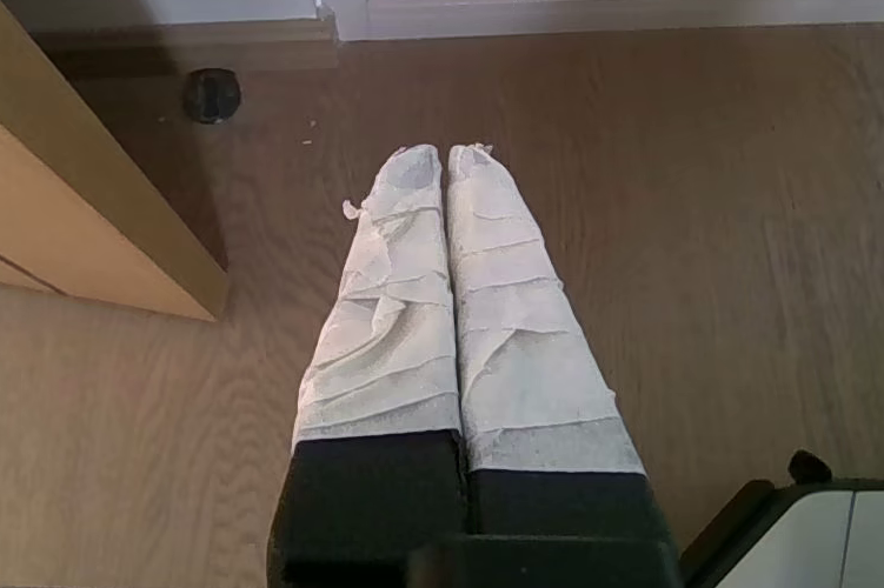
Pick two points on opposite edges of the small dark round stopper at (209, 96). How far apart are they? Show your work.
Real size: about 6.3 cm
Endpoints: (183, 96), (241, 96)
Size in the image = 241 - 183 = 58 px
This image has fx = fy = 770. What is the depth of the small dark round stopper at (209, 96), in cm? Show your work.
Depth = focal length * real size / size in the image = 770 * 6.3 / 58 = 83.6 cm
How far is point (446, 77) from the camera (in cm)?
82.8
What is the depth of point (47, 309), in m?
0.751
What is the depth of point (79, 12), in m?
0.749
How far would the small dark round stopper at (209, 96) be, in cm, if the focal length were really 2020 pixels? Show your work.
Depth = focal length * real size / size in the image = 2020 * 6.3 / 58 = 219.4 cm
